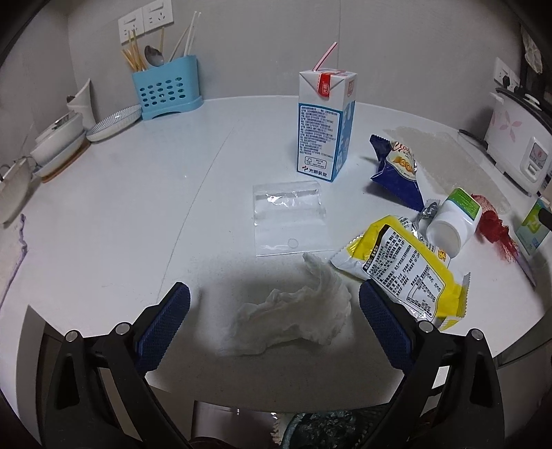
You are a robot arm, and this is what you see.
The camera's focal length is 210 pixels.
Input: How far away does point (181,95) sit from the point where this was shot in cm?
Output: 37.8cm
Input: Estimate how far point (258,382) lies from the crumpled tissue at (293,318) in the physical scene. Measure in cm.
Output: 4.6cm
Input: How far into the scene is the crumpled tissue at (293,318), counting from the camera in cm?
Output: 12.3cm
Input: For point (238,179) and point (418,226), which is farther from the camera?
Output: point (238,179)
